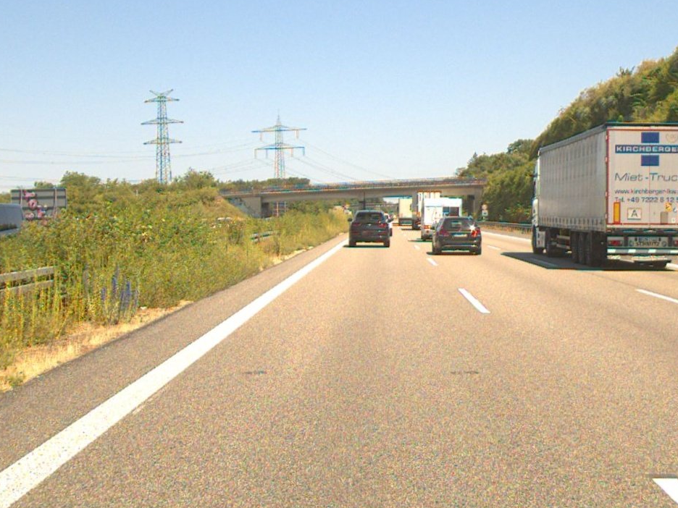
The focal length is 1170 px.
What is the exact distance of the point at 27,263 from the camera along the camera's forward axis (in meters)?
15.3

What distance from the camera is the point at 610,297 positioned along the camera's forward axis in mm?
21888

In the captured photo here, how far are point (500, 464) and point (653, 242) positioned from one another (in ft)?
85.0

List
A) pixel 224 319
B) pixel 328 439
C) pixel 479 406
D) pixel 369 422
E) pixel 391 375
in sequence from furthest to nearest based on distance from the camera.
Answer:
1. pixel 224 319
2. pixel 391 375
3. pixel 479 406
4. pixel 369 422
5. pixel 328 439

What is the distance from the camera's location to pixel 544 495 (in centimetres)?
650

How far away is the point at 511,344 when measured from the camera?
14.0 metres

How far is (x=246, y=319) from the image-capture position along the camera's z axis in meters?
17.5

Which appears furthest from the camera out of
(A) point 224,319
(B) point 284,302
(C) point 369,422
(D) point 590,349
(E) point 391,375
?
(B) point 284,302

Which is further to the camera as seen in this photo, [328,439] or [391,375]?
[391,375]

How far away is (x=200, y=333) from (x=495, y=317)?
4.97 meters

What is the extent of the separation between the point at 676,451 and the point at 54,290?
33.0 ft

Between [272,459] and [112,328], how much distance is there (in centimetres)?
890

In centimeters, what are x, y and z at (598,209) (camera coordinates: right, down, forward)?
(769, -125, 3427)

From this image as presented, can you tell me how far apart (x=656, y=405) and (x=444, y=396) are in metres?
1.77

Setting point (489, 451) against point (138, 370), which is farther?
point (138, 370)

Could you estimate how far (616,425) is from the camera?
28.3 feet

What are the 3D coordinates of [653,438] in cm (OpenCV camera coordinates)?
(218, 122, 806)

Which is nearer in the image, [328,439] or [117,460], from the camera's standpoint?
[117,460]

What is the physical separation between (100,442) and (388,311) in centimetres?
1117

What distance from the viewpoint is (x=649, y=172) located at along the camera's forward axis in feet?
104

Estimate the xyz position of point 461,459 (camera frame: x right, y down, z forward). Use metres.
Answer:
(0.78, 1.25, 7.50)

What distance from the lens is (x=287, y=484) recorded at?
6.78 metres

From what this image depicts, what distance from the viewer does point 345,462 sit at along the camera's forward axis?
7265 millimetres
